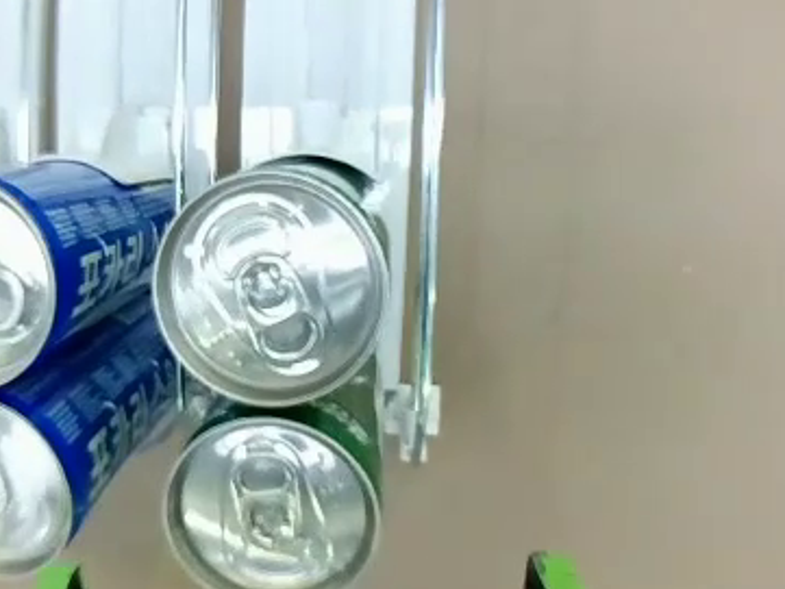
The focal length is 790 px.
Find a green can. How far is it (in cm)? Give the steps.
Pixel: (272, 500)
Endpoints: (168, 486), (379, 486)
Apparent span = 379 - 168 = 211 px
Real span: about 4.8 cm
Distance from the camera = focal length * real span / apparent span = 790 * 4.8 / 211 = 18.0 cm
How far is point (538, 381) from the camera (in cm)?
31.1
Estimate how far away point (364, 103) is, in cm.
28.3
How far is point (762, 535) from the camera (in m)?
0.320
